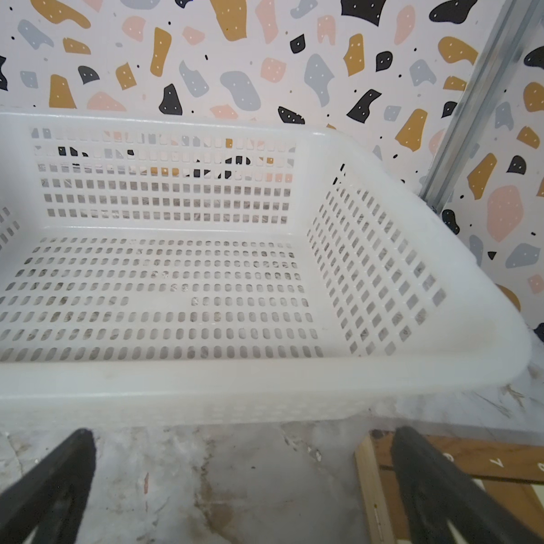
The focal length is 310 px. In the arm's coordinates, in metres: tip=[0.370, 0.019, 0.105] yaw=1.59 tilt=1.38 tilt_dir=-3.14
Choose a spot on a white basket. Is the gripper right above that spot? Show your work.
White basket: at (71, 270)
Where the gripper would land: (232, 537)
Gap right in the image ≈ -0.153 m
Gap up in the image ≈ 0.170 m
Image right, in the arm's axes = (cos(yaw), sin(yaw)) = (cos(1.59), sin(1.59)) = (-0.019, 1.000)
Image up, in the arm's axes = (-sin(yaw), cos(yaw)) = (-1.000, -0.019)
Move = gap right × image right + gap up × image up = -0.153 × (-0.019, 1.000) + 0.170 × (-1.000, -0.019) = (-0.167, -0.156) m
New position = tip + move = (0.370, 0.019) + (-0.167, -0.156) = (0.203, -0.137) m
Length of the move = √((-0.167)² + (-0.156)²) = 0.229 m
Lined up (within 0.02 m)? 0.229 ≥ 0.02, so no
